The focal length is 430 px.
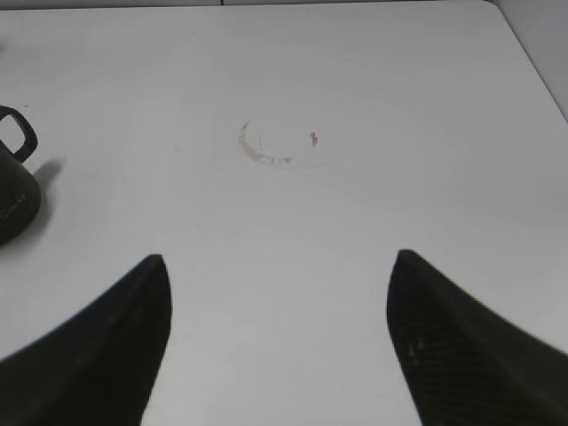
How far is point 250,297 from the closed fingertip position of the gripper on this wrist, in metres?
0.234

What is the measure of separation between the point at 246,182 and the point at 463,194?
20.4 centimetres

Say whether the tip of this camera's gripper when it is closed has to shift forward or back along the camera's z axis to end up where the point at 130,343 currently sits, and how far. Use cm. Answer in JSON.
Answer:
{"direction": "back", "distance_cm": 3.0}

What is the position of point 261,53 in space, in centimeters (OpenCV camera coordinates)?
(-3.1, -18.0, 54.9)

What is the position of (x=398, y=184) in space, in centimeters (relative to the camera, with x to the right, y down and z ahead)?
(10.8, -1.2, 41.5)

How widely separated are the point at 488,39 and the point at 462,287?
1.185 ft

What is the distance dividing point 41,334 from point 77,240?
83 millimetres

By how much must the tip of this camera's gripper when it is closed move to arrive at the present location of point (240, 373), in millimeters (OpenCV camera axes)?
(-31, 100, 191)

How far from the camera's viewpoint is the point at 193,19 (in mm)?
600

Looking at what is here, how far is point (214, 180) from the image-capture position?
1.387 ft

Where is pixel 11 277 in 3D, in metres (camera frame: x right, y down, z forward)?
(-0.226, 0.066, 0.363)

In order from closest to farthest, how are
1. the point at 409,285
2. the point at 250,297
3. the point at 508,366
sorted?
the point at 508,366 < the point at 409,285 < the point at 250,297

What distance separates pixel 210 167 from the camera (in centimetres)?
43.3

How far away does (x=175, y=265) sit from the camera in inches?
14.43

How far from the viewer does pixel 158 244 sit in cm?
38.0

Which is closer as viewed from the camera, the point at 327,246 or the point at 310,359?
the point at 310,359

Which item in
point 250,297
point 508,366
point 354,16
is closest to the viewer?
point 508,366

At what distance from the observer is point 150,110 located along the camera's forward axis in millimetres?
487

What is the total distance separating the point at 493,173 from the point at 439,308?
37.4cm

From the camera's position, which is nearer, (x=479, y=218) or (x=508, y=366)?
(x=508, y=366)

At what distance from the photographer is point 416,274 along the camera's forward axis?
10.3 cm

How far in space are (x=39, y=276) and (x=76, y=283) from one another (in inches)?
1.32

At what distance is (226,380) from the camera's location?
309 mm

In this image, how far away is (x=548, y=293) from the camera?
34.4cm

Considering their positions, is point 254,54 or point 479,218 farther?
point 254,54

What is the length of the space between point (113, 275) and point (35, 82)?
0.975 ft

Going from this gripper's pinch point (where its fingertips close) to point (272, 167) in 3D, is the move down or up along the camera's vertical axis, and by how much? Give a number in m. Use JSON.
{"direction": "up", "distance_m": 0.055}
